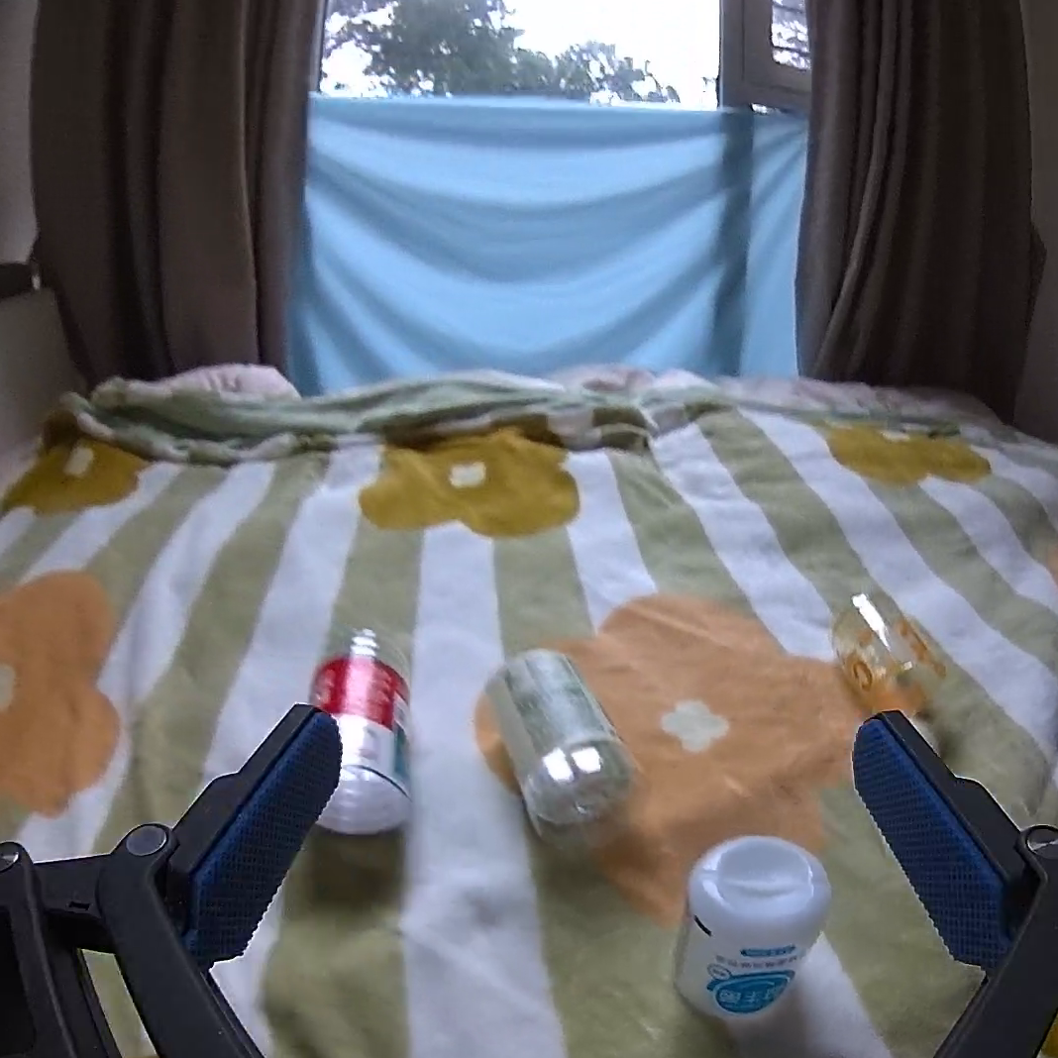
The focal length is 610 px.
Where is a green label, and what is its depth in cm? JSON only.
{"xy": [565, 741], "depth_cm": 29.5}
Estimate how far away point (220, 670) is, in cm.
38.9
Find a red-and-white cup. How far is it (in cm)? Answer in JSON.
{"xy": [364, 744], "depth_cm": 28.6}
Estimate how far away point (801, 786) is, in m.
0.329
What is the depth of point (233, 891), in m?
0.065
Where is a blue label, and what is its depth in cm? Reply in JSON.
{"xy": [754, 992], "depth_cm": 19.7}
